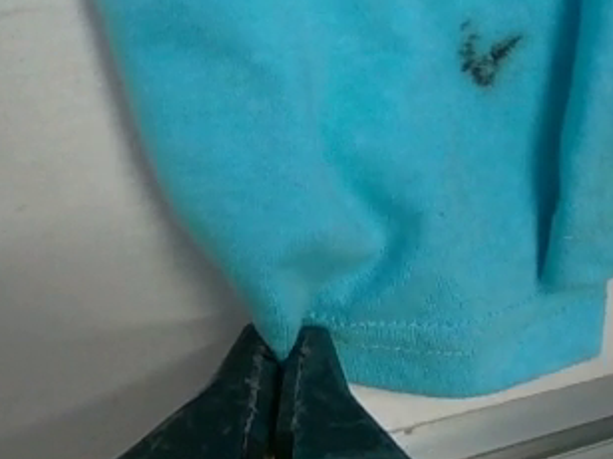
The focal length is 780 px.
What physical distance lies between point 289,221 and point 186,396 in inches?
1.67

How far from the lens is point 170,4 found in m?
0.117

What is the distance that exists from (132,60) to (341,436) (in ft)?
0.217

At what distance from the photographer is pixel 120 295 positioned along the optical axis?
0.137m

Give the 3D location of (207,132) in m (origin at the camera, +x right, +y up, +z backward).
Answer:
(-0.016, 0.015, -0.124)

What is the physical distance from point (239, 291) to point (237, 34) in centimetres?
4.2

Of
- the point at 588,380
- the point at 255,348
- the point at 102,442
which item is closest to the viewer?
the point at 255,348

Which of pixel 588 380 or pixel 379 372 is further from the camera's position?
pixel 588 380

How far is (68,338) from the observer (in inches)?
5.36

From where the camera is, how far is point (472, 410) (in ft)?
0.575

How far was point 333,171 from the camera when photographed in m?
0.134

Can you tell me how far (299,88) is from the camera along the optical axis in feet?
0.417

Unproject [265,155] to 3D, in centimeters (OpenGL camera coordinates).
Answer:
(-0.7, 1.2, -12.7)

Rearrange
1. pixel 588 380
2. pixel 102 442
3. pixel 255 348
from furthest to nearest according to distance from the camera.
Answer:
pixel 588 380
pixel 102 442
pixel 255 348

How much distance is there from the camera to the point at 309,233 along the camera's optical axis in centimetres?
13.2

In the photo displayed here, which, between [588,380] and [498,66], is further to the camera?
[588,380]

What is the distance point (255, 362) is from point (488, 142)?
62 millimetres

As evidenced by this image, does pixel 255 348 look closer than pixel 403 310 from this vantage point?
Yes

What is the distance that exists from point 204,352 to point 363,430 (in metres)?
0.060

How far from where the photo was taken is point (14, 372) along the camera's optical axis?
13.5 cm

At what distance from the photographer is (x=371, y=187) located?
138mm

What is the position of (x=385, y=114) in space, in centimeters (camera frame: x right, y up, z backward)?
(1.4, 2.0, -13.6)

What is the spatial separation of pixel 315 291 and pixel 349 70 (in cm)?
3.9
